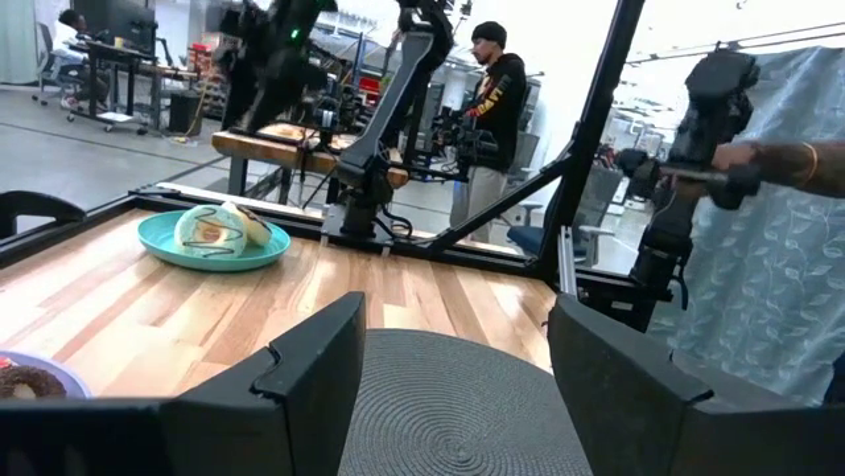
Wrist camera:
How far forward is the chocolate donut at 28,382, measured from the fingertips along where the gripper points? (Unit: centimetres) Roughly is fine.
Close to 15 centimetres.
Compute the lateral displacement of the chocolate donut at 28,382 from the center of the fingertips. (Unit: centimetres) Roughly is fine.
29 centimetres to the left, approximately.
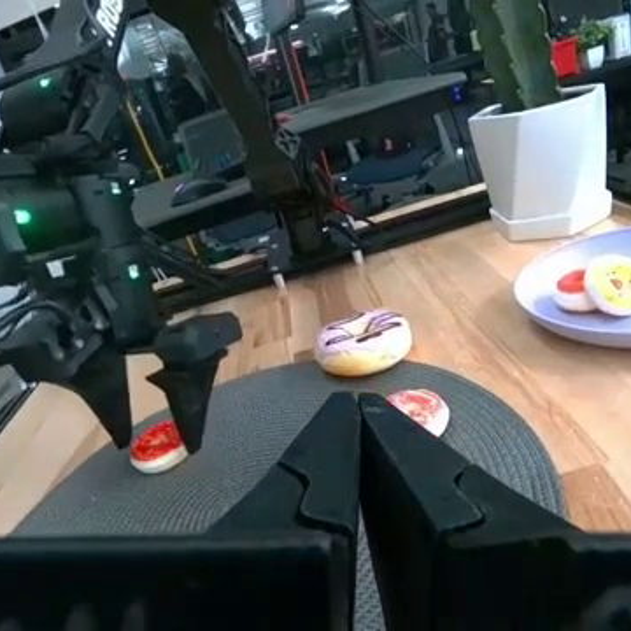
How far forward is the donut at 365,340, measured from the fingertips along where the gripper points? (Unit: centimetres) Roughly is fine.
Close to 33 centimetres.
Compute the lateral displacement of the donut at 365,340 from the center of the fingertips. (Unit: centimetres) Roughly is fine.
4 centimetres to the right, approximately.
